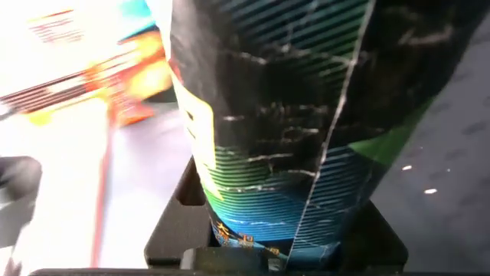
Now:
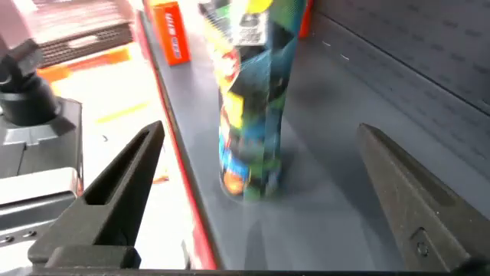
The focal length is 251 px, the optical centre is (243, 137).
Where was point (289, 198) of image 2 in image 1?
out of view
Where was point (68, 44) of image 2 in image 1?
[46, 89]
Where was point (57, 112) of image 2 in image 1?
[3, 179]
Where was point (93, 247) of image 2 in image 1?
on the gripper
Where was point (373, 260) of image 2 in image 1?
out of view
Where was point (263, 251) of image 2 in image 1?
out of view
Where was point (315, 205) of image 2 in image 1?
out of view
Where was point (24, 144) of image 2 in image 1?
out of view
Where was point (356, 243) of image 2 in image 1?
out of view
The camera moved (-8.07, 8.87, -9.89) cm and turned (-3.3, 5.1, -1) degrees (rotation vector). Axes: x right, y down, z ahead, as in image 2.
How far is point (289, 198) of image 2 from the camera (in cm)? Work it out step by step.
In image 1: out of view, so can't triangulate
Depth ~ 27.0 cm
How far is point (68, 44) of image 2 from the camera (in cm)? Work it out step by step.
In image 1: (46, 89)
Lens distortion: small
Corrected for the turn = (46, 89) rotated by (3.3, -5.1, 1) degrees = (5, 65)
Shift in x = 5 - 68 = -63 px
Pixels from centre = 5 - 243 = -238 px
Depth = (focal length * move right - pixels from centre * move ahead) / shift = (251 * (-8.07) - (-238) * (-9.89)) / (-63) = (-2025.57 - 2353.82) / (-63) = -4379.39 / (-63) = 69.5 cm
